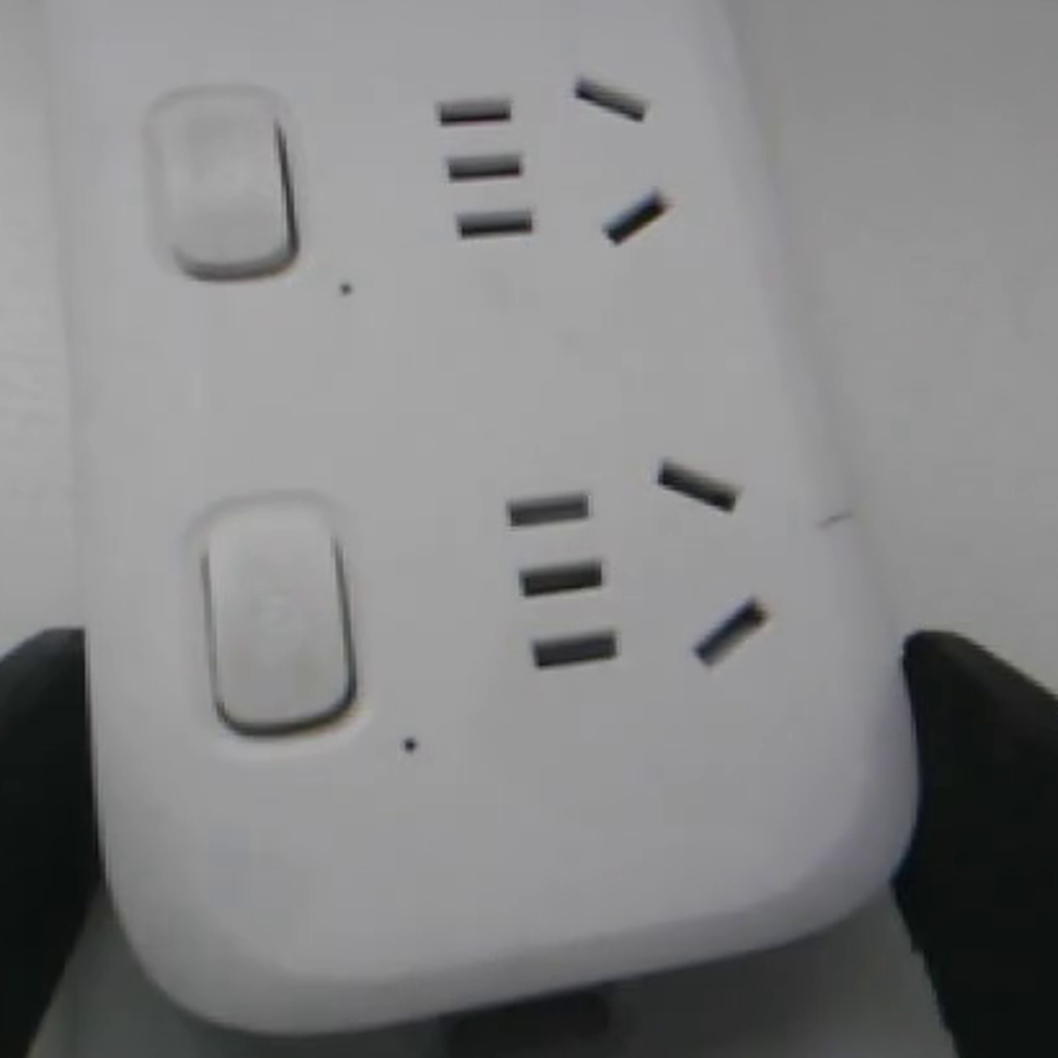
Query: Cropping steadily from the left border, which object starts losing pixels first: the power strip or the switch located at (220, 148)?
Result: The switch.
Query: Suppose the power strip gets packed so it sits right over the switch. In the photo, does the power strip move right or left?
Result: Left.
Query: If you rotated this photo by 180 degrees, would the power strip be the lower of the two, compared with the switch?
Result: No.
